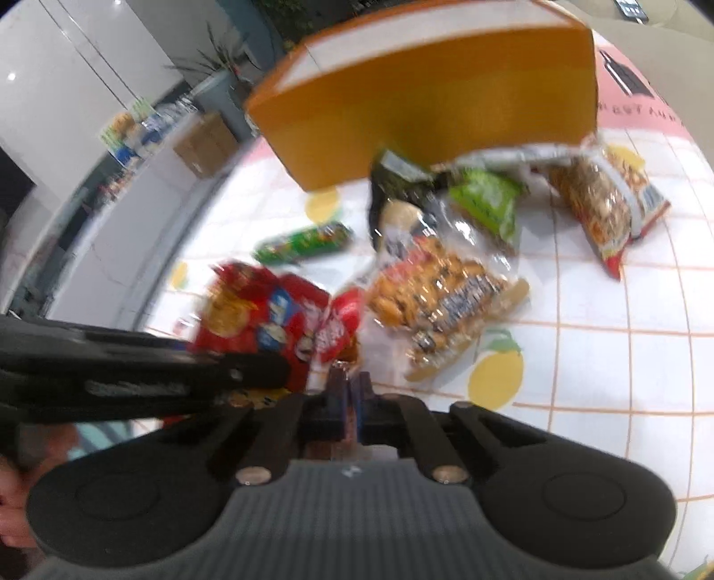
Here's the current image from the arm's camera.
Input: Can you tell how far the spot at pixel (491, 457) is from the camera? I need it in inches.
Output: 2.4 in
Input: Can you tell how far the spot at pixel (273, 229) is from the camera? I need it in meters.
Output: 0.323 m
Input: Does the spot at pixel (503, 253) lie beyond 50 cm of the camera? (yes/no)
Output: no
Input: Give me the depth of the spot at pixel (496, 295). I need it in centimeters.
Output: 18.1 cm
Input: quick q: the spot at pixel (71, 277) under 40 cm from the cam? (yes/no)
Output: no
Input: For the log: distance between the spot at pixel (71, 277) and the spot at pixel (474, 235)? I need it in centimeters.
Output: 151.0 cm
